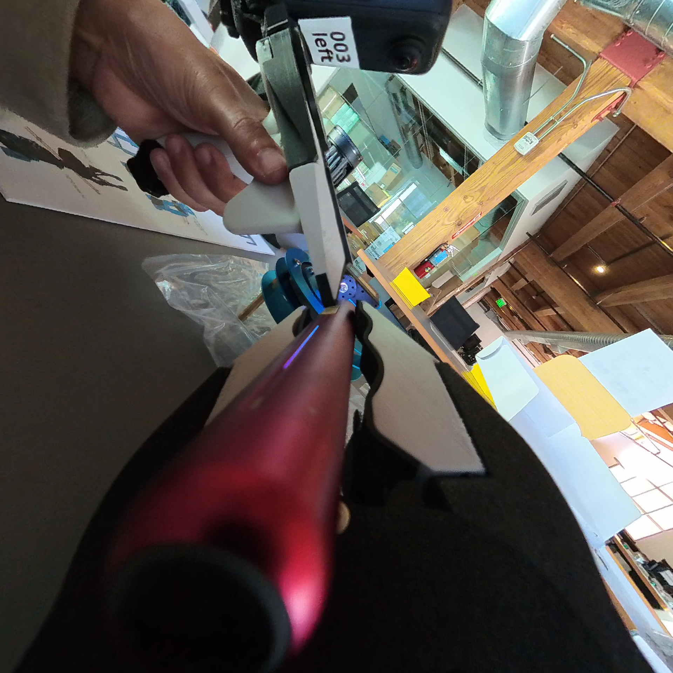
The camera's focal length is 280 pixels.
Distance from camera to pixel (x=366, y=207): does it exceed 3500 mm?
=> no
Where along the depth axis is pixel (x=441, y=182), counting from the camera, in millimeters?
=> 4300
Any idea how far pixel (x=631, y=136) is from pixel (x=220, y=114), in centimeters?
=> 488
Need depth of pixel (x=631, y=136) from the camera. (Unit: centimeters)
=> 310
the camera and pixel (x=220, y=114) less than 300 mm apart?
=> yes
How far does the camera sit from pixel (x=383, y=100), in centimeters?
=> 436
